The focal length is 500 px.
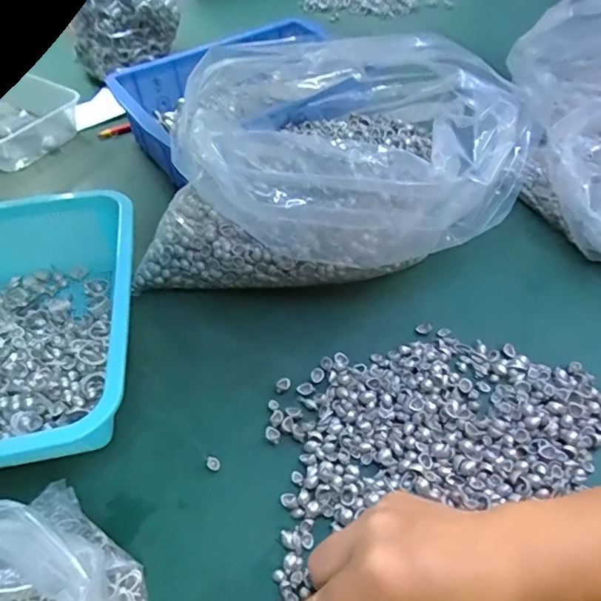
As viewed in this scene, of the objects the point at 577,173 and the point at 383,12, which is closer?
the point at 577,173

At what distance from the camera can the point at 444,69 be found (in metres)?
0.432

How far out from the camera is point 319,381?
414 mm

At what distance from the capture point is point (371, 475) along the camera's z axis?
0.358 m

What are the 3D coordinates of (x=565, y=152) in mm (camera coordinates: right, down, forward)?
(259, -145, 488)

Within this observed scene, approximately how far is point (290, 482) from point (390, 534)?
0.115 meters

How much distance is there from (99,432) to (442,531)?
0.256 metres

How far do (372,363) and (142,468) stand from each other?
20.0 centimetres

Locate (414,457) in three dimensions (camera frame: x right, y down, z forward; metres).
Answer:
(0.083, 0.114, 0.363)

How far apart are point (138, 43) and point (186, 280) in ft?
1.541

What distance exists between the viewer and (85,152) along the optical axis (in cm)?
65.8

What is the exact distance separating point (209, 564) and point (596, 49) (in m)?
0.636

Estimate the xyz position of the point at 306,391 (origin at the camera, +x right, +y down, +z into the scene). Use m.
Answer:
(0.005, 0.074, 0.407)

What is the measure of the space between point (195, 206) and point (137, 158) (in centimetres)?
21.6

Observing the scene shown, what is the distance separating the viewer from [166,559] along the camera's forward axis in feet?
1.074

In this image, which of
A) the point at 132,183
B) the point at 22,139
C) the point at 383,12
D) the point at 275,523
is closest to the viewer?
the point at 275,523

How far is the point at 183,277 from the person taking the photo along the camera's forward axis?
0.475 meters

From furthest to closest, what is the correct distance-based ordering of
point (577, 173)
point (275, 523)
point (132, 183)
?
1. point (132, 183)
2. point (577, 173)
3. point (275, 523)

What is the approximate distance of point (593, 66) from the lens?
1.858 feet

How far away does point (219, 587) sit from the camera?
31.6cm

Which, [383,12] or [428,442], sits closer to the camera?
[428,442]

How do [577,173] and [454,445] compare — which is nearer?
[454,445]

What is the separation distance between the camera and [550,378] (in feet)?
1.302
